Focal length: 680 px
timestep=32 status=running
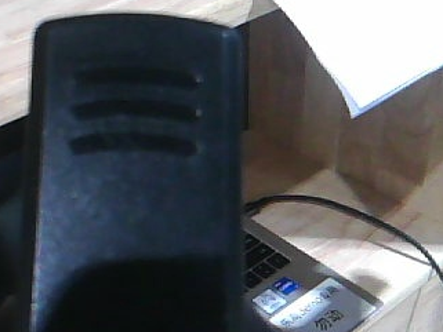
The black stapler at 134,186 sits 9cm from the camera.
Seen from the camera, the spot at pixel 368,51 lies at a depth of 35cm.
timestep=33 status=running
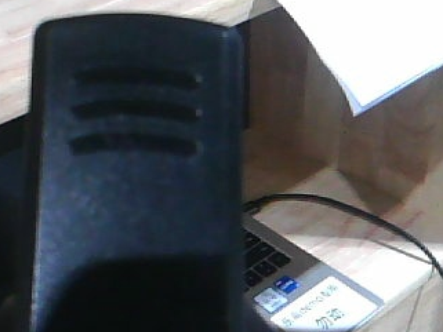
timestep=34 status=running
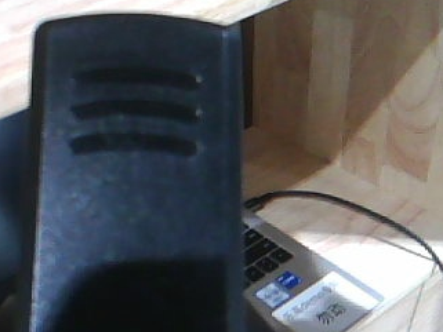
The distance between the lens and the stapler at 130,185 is 9cm.
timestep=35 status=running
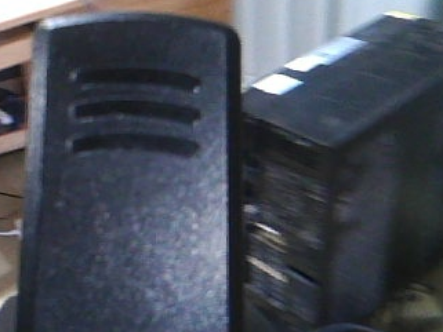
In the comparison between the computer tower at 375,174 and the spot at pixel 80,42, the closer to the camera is the spot at pixel 80,42.
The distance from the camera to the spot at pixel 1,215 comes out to 190cm.
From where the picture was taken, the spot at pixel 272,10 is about 210cm away.
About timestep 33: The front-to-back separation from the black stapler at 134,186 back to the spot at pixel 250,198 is 66cm.
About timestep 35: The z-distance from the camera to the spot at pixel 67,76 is 11cm.
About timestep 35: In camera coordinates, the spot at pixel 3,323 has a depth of 10cm.
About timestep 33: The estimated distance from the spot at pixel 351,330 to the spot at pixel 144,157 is 53cm.
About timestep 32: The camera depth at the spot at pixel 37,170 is 9cm.
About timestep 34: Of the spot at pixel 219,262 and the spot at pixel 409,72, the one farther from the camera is the spot at pixel 409,72.
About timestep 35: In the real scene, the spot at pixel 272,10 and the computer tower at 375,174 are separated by 95cm, point to point.
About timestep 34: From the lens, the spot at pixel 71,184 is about 9cm away.
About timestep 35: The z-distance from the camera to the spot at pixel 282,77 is 133cm.
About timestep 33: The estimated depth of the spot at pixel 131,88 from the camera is 9cm.
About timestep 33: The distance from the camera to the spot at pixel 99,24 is 10cm.
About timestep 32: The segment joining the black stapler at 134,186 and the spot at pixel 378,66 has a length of 27cm.
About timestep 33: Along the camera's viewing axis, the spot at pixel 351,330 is 59cm out.
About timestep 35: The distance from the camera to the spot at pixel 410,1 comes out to 169cm.
